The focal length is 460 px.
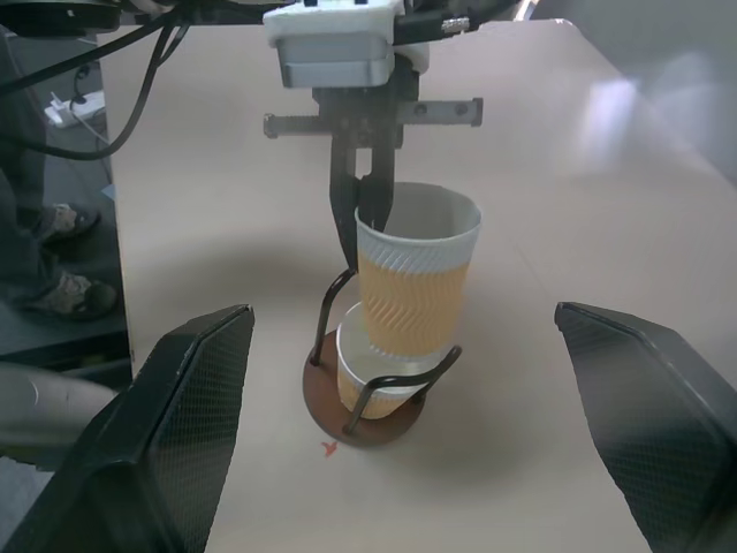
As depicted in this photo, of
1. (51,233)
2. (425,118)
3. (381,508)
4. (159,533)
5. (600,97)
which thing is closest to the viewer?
(159,533)

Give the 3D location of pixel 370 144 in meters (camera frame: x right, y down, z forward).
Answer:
(0.004, -0.067, 0.231)

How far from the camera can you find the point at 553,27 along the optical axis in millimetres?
811

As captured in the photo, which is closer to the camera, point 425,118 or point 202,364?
point 202,364

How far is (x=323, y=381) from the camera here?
0.38 metres

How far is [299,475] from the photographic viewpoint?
344 millimetres

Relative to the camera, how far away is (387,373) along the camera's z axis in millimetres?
292

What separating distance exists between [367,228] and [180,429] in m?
0.17

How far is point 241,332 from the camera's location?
9.5 centimetres

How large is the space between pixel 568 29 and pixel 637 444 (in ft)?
3.08

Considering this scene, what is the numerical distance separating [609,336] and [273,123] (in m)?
0.21

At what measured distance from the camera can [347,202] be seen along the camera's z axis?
24.2cm

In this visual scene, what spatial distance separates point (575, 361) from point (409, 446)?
0.30 m

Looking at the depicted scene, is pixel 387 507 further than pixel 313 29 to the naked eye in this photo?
Yes

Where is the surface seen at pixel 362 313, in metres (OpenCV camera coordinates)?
(0.000, 0.026, 0.308)

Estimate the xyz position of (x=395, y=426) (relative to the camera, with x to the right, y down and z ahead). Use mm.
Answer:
(27, 123, 371)

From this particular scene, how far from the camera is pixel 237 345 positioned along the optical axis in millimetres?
92

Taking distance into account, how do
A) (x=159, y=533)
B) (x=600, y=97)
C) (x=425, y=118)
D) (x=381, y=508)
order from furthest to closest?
(x=600, y=97), (x=381, y=508), (x=425, y=118), (x=159, y=533)

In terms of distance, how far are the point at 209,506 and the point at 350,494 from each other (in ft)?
0.98

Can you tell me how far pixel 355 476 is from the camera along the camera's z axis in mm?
350

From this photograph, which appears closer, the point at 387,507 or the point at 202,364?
the point at 202,364

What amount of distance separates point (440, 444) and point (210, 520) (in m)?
0.32

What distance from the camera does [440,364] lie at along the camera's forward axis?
0.28 metres
